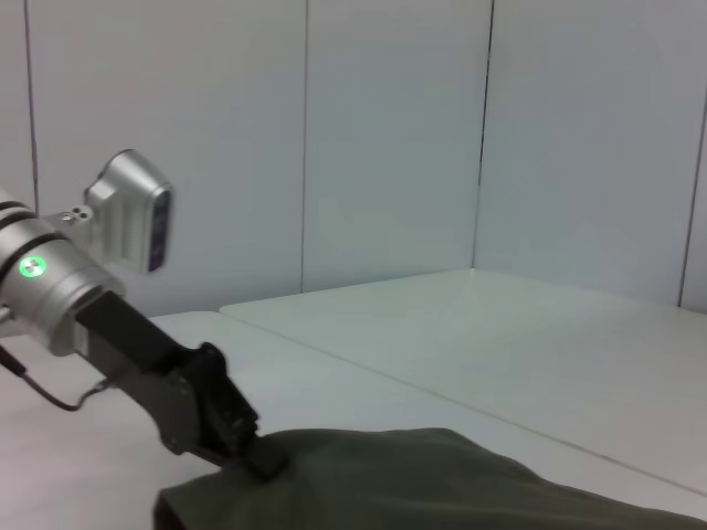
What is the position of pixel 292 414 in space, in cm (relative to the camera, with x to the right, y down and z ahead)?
(-5.9, 13.0, 58.4)

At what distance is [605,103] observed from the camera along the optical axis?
110.9 centimetres

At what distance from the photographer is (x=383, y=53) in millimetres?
1104

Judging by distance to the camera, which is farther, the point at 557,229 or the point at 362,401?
the point at 557,229

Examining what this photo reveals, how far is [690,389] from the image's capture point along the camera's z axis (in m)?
0.691

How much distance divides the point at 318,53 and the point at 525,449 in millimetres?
710

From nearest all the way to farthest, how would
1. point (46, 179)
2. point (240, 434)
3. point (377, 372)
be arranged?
point (240, 434) → point (377, 372) → point (46, 179)

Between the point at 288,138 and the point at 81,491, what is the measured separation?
67.4 cm

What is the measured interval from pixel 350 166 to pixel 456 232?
0.291 m

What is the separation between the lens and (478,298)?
107.6 centimetres

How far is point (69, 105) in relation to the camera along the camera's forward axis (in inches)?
32.42

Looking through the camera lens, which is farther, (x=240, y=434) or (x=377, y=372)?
(x=377, y=372)

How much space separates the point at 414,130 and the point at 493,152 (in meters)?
0.183

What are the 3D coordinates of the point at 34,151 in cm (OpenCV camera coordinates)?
(-38.9, -13.7, 80.9)

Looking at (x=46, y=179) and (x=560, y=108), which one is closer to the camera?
(x=46, y=179)

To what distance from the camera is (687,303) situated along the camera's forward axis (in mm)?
1055

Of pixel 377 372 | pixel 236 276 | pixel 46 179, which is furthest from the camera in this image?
pixel 236 276

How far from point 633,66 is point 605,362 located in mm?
546

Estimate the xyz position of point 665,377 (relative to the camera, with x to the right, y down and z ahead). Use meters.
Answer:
(0.328, 0.119, 0.725)

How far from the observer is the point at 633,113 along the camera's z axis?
3.541 ft

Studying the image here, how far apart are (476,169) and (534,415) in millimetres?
759

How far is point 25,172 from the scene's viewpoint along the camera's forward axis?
80.7 centimetres

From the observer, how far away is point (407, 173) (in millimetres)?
1181
